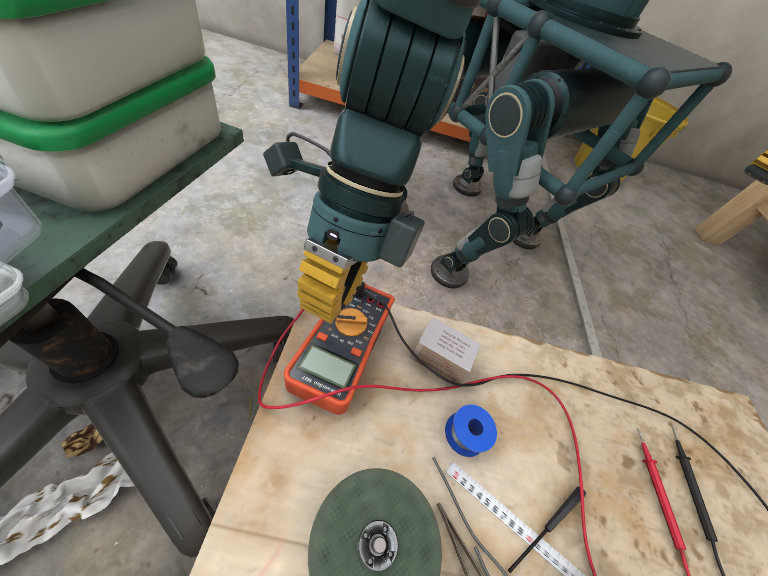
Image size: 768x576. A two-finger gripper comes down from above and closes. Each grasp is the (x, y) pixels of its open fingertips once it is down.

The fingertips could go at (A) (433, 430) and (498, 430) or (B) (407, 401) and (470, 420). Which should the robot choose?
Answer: A

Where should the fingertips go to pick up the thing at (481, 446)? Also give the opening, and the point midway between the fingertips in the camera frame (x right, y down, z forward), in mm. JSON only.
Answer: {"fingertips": [[450, 404], [486, 463]], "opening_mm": 72, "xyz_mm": [97, 169, 376]}

